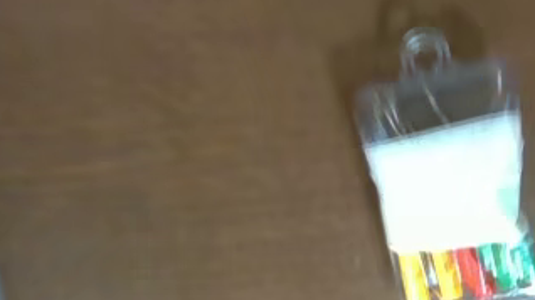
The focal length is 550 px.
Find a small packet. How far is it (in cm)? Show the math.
Position in the image: (439, 117)
Endpoints: (373, 181), (521, 156)
Size in pixels = √((521 - 373)² + (181 - 156)²) = 150 px
Actual size ≈ 6.3 cm
Depth = focal length × actual size / size in pixels = 550 × 6.3 / 150 = 23.1 cm
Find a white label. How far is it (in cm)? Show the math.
Position in the image: (443, 171)
Endpoints: (381, 197), (520, 175)
Size in pixels = √((520 - 381)² + (197 - 175)²) = 141 px
Actual size ≈ 6.0 cm
Depth = focal length × actual size / size in pixels = 550 × 6.0 / 141 = 23.4 cm
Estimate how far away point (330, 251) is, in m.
0.28
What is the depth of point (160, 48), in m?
0.27
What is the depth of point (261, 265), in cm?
28.2
